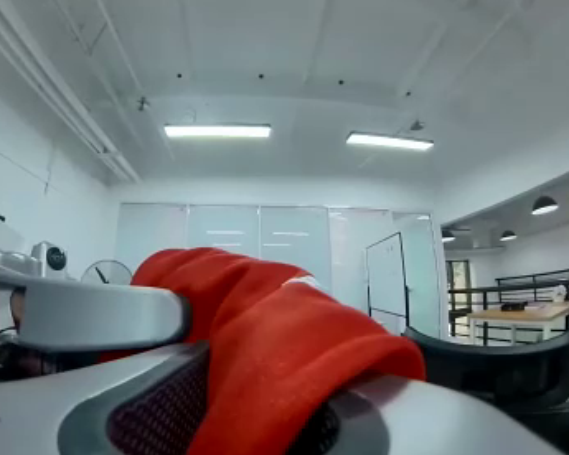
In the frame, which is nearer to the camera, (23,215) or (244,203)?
(23,215)

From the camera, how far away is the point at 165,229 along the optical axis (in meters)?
3.573

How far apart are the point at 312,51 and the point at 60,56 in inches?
120.54

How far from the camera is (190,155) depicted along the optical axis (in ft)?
12.838

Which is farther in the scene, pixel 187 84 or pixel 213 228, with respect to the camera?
pixel 213 228

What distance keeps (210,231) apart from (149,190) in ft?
4.152

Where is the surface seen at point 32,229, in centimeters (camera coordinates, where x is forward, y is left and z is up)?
(177.3, 261.2, -4.9)

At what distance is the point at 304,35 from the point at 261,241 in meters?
2.891

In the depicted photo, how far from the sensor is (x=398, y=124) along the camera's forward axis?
3.911m

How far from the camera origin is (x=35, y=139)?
1771 mm

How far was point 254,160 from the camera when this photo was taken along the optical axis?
4.143 metres

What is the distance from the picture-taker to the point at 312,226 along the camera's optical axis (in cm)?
412.0

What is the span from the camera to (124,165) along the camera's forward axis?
9.736ft

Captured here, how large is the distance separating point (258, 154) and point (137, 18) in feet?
8.939

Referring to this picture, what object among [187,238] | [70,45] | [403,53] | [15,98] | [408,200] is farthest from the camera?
[408,200]

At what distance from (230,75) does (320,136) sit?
1.876 metres

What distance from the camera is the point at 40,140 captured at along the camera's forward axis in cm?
185.5

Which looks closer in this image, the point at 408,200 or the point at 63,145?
the point at 63,145

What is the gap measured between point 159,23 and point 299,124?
2.490 metres

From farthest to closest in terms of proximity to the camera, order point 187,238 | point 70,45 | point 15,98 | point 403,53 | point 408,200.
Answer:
point 408,200 > point 187,238 > point 403,53 > point 70,45 > point 15,98

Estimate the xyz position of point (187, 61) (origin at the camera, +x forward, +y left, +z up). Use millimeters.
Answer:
(2655, 1164, 2161)

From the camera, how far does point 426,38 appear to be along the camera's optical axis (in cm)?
255.2

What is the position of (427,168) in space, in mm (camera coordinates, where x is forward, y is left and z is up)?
(4874, -2956, 1151)
